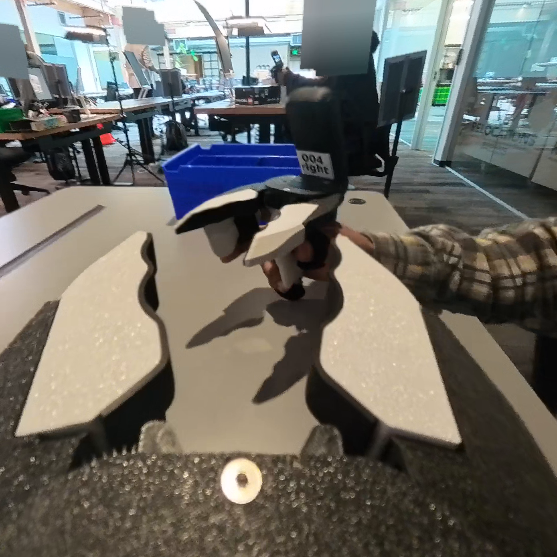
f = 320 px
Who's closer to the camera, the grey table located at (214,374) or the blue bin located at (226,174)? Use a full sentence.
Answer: Between the grey table located at (214,374) and the blue bin located at (226,174), the one more in the foreground is the grey table.
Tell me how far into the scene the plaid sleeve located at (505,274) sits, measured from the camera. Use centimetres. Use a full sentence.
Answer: The range from the camera to the plaid sleeve located at (505,274) is 36.6 centimetres.
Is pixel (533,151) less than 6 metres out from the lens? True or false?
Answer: true
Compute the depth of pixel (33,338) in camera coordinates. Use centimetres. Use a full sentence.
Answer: The camera sees pixel (33,338) at a depth of 7.2 centimetres.
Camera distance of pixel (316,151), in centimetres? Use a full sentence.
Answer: Relative to the camera, pixel (316,151) sits at a depth of 30.5 centimetres.
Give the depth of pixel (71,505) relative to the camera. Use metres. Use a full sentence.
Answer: From where the picture was taken, pixel (71,505) is about 0.046 metres away.
